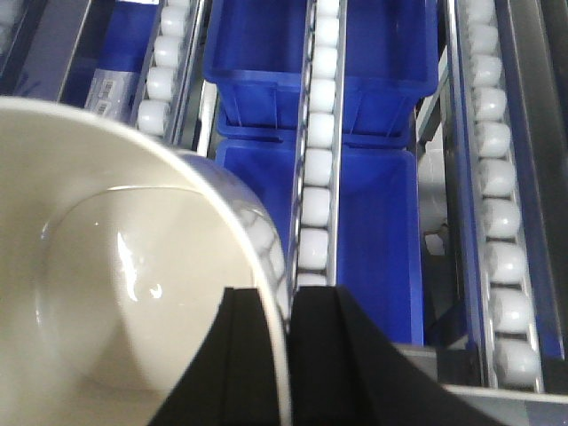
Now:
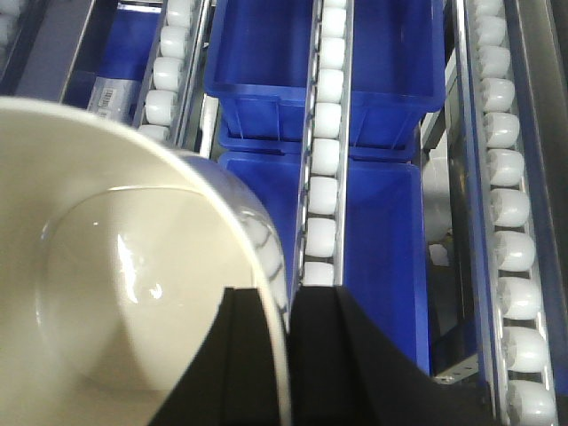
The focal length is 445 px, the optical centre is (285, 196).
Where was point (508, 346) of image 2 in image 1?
[494, 307]
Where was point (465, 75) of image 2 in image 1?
[456, 55]
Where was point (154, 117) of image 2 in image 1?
[155, 94]
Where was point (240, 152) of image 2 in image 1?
[238, 139]
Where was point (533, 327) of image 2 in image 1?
[519, 290]
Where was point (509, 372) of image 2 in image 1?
[496, 333]
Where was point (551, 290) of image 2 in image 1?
[537, 257]
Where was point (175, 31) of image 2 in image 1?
[175, 11]
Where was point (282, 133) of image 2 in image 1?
[279, 120]
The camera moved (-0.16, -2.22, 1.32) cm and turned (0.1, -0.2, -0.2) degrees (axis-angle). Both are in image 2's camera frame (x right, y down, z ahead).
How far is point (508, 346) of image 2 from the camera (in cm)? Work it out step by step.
In image 1: (494, 307)
Lens distortion: small
With the camera's turn undone = (494, 307) rotated by (-0.1, 0.2, 0.2) degrees = (496, 309)
Shift in y = 309 - 346 = -37 px
Pixels from centre = 309 - 196 = 113 px
Depth = (focal length * move down - pixels from centre * move ahead) / shift = (445 * (-2.22) - 113 * 1.32) / (-37) = (-987.9 - 149.16) / (-37) = -1137.06 / (-37) = 30.7 cm
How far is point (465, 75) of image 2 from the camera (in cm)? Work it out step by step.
In image 1: (456, 55)
Lens distortion: small
With the camera's turn undone = (456, 55) rotated by (-0.1, 0.2, 0.2) degrees = (458, 56)
Shift in y = 56 - 75 = -19 px
Pixels from centre = 56 - 196 = -140 px
Depth = (focal length * move down - pixels from centre * move ahead) / shift = (445 * (-2.22) - (-140) * 1.32) / (-19) = (-987.9 - (-184.8)) / (-19) = -803.1 / (-19) = 42.3 cm
